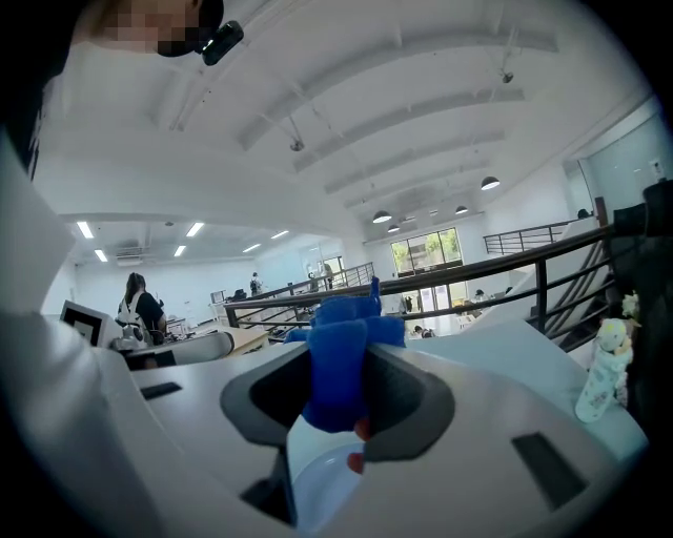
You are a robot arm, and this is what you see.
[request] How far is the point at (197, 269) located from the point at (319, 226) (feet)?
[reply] 13.8
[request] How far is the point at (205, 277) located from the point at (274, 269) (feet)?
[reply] 8.4
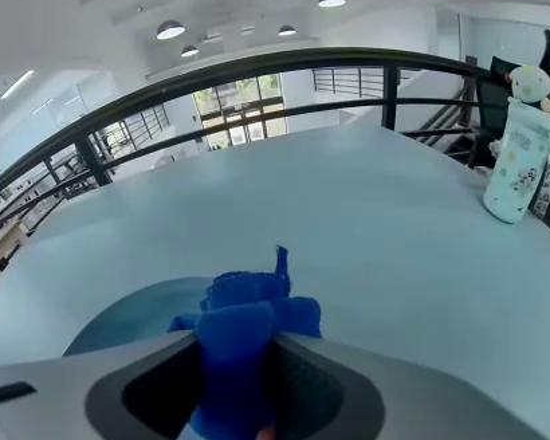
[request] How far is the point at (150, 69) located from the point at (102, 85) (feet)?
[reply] 7.7
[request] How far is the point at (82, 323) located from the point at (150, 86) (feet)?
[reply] 2.6
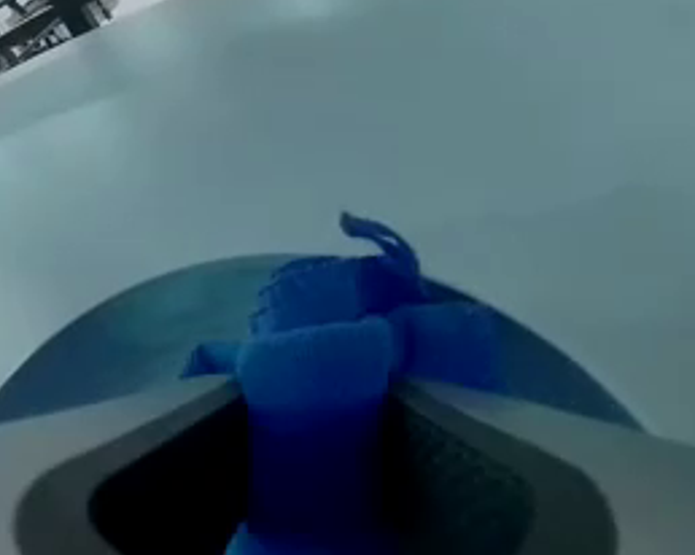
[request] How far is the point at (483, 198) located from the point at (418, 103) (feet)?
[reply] 0.3
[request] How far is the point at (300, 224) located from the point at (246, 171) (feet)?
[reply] 0.2
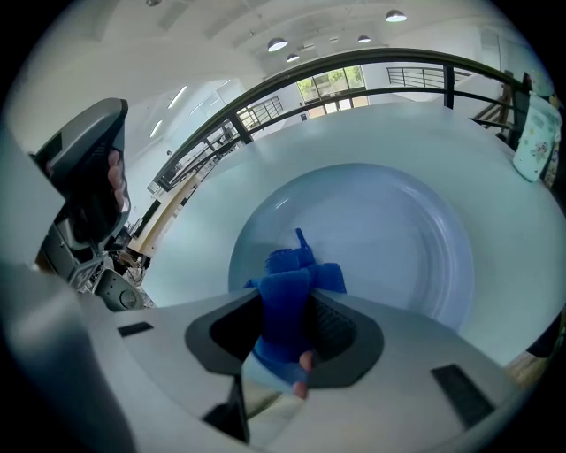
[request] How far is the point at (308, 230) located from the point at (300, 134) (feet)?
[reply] 1.4
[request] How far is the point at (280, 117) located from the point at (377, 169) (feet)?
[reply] 2.7
